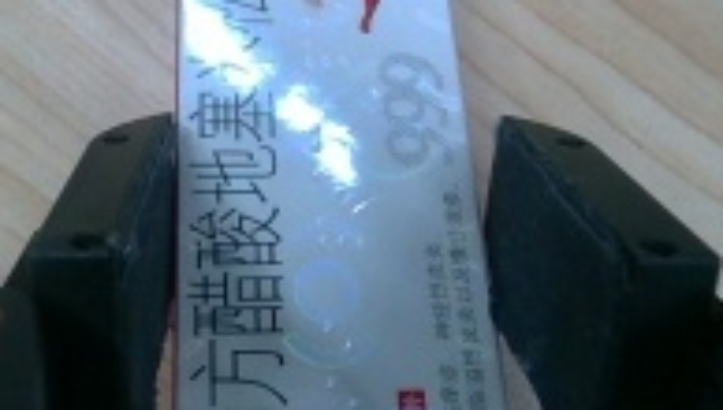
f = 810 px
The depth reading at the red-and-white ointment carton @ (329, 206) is 8.8 cm.
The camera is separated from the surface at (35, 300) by 6.7 cm.
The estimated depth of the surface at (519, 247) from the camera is 9.1 cm.
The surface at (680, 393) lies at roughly 7.7 cm from the camera.
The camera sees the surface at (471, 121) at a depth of 14.0 cm.
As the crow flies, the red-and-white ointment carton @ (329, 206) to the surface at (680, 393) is 3.7 cm.
